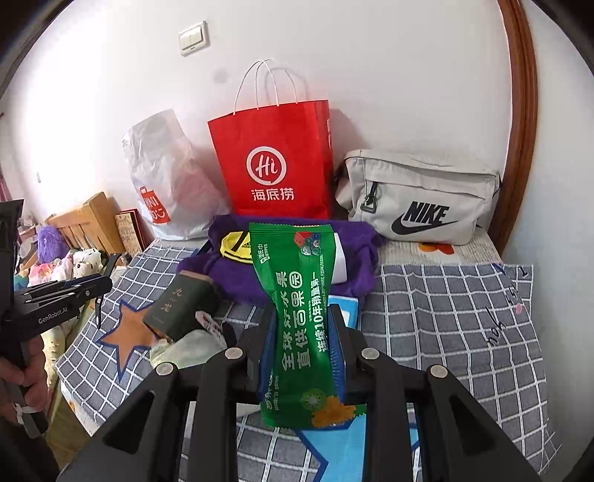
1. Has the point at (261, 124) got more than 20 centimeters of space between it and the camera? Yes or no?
yes
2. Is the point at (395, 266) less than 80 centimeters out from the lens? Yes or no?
yes
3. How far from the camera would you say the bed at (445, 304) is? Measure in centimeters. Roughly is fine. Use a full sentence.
Looking through the camera, the bed at (445, 304) is about 32 centimeters away.
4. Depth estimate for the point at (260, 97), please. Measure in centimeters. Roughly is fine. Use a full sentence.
Relative to the camera, the point at (260, 97) sits at a depth of 44 centimeters.
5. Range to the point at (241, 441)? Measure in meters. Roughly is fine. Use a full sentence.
The point at (241, 441) sits 0.20 meters from the camera.
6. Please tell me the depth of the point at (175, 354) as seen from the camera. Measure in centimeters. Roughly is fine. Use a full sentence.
The depth of the point at (175, 354) is 24 centimeters.
